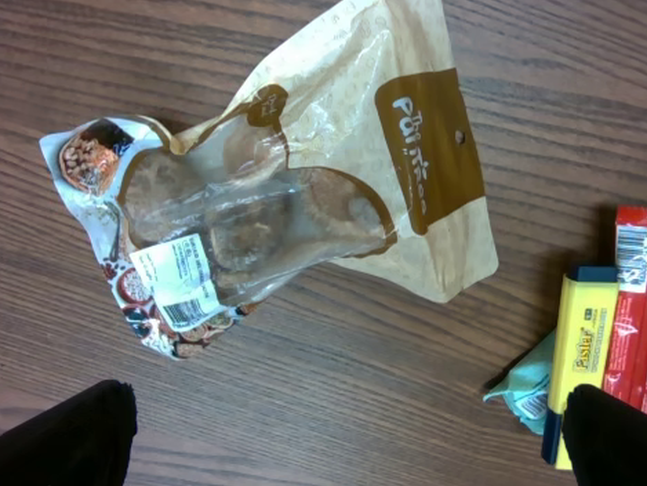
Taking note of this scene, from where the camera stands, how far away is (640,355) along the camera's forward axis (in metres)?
0.21

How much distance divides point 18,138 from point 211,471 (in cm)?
23.0

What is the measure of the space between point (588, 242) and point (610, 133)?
0.06m

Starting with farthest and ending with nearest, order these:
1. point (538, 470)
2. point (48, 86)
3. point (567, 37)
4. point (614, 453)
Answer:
point (538, 470), point (48, 86), point (567, 37), point (614, 453)

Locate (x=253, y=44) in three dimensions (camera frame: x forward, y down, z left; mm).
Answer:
(229, -101, 35)

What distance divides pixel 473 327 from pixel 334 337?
3.24 inches

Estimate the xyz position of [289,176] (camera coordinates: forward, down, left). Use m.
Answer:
(0.214, -0.032, 0.016)

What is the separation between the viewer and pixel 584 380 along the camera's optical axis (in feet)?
0.72

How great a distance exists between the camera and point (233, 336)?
0.890 ft

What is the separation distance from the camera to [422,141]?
0.663 feet

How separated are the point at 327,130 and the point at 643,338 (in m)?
0.19

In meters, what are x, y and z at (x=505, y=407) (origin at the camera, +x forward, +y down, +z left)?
(0.270, 0.102, -0.113)

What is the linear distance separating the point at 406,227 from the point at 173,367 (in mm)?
172

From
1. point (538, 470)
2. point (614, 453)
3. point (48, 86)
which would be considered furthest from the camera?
point (538, 470)

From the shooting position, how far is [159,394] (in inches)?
11.24

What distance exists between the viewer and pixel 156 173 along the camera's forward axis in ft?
0.72

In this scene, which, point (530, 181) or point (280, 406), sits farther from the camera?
point (280, 406)

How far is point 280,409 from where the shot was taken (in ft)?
0.92

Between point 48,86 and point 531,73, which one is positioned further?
point 48,86

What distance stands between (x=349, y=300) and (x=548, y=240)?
0.12m

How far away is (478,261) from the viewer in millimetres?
243

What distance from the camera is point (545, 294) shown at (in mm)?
250

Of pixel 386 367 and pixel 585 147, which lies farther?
pixel 386 367
